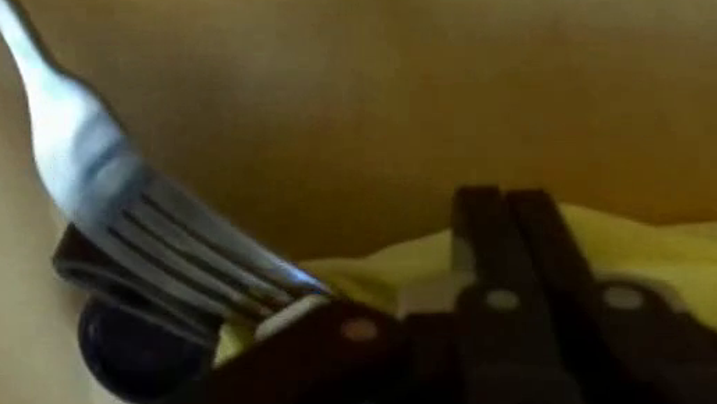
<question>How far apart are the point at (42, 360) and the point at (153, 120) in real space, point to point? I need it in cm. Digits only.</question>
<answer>6.7</answer>
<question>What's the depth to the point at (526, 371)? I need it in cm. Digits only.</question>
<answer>10.7</answer>
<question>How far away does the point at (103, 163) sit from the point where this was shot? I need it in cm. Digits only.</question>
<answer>19.6</answer>
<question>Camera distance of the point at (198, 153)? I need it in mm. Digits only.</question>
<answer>204</answer>
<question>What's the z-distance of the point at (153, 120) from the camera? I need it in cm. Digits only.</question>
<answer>20.3</answer>
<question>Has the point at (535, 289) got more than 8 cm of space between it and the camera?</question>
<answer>yes</answer>
